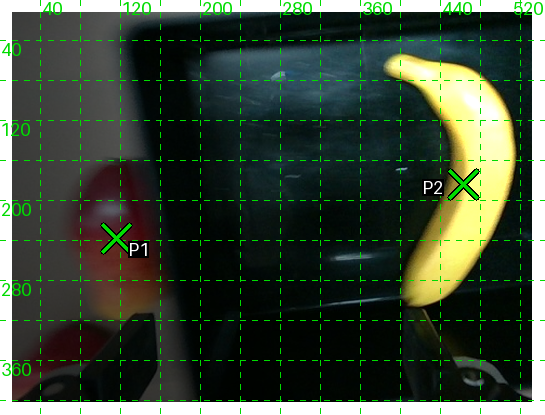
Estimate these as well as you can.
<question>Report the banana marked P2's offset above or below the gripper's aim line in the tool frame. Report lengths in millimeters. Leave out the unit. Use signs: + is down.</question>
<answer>-34</answer>
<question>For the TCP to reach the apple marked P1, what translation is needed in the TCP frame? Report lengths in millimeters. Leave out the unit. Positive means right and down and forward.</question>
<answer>(-116, -2, 111)</answer>
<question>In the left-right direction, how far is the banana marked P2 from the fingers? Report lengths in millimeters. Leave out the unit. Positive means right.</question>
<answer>120</answer>
